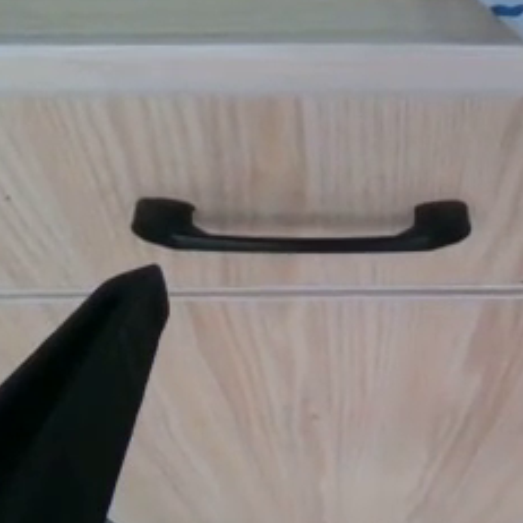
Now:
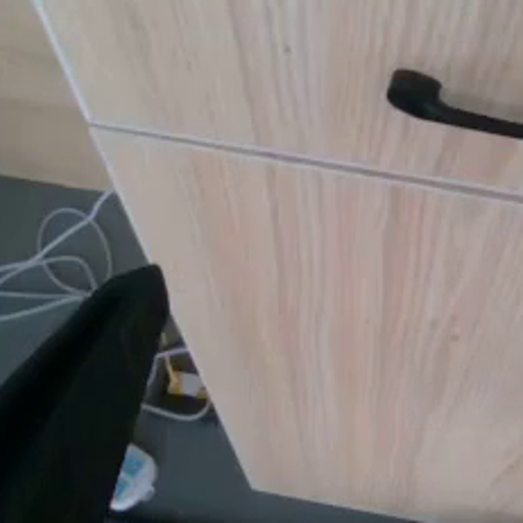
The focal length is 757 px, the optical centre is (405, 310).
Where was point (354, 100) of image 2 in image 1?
[105, 233]
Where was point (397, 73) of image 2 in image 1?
[140, 202]
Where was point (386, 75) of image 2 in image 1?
[128, 206]
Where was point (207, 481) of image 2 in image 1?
out of view
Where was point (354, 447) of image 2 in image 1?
[256, 517]
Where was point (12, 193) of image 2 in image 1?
out of view
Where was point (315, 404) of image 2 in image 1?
[199, 490]
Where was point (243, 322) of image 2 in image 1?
hidden
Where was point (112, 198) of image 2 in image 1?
out of view
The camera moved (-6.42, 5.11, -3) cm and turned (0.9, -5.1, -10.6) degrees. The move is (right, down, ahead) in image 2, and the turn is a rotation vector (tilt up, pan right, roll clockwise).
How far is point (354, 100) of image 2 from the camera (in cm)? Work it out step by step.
Match in image 1: (105, 233)
Lens distortion: small
Without the rotation = (105, 233) rotated by (-0.9, 5.1, 10.6) degrees = (198, 201)
Disparity in x = 198 − 354 = -156 px
Pixels from centre = 198 − 405 = -207 px
Depth = (focal length × move right − pixels from centre × move ahead) / disparity = (757 × (-6.42) − (-207) × (-3)) / (-156) = (-4859.94 − 621) / (-156) = -5480.94 / (-156) = 35.1 cm
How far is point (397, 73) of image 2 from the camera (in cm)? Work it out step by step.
Match in image 1: (140, 202)
Lens distortion: small
Without the rotation = (140, 202) rotated by (-0.9, 5.1, 10.6) degrees = (236, 177)
Disparity in x = 236 − 397 = -161 px
Pixels from centre = 236 − 405 = -169 px
Depth = (focal length × move right − pixels from centre × move ahead) / disparity = (757 × (-6.42) − (-169) × (-3)) / (-161) = (-4859.94 − 507) / (-161) = -5366.94 / (-161) = 33.3 cm
